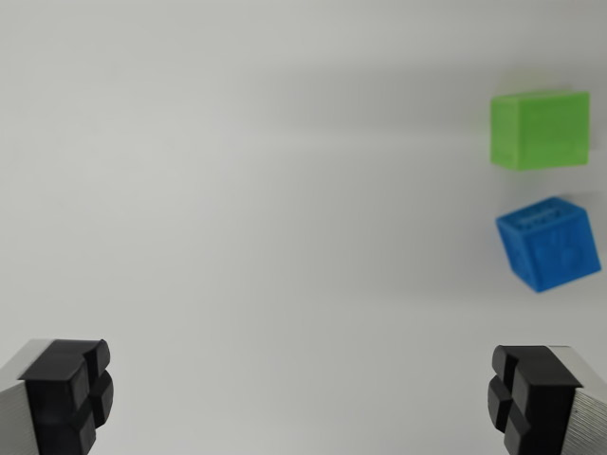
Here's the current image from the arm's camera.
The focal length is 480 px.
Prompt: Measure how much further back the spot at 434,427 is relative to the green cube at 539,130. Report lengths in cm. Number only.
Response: 12.3

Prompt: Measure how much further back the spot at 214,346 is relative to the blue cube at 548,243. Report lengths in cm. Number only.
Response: 8.3

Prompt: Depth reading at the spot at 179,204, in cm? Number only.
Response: 43.4

